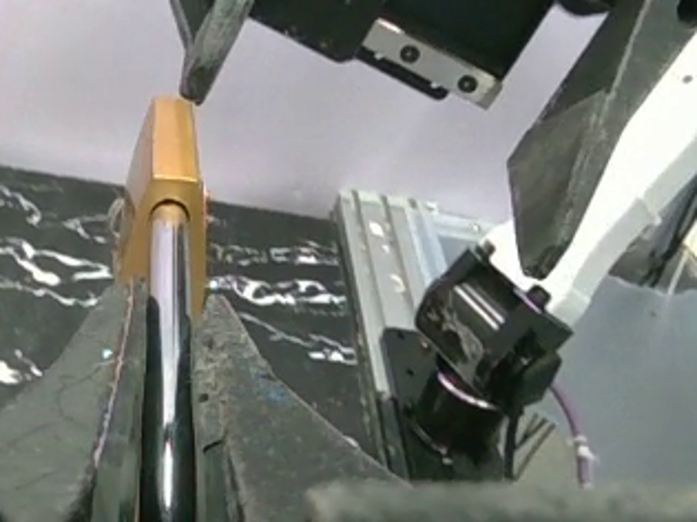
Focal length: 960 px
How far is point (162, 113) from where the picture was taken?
Around 0.192 m.
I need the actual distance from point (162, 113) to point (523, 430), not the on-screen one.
Around 0.591 m.
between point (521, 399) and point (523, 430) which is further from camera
Point (523, 430).
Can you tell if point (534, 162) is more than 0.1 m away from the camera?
Yes.
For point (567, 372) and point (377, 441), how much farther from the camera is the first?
Around 0.126 m.
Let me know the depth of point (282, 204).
Around 0.905 m.
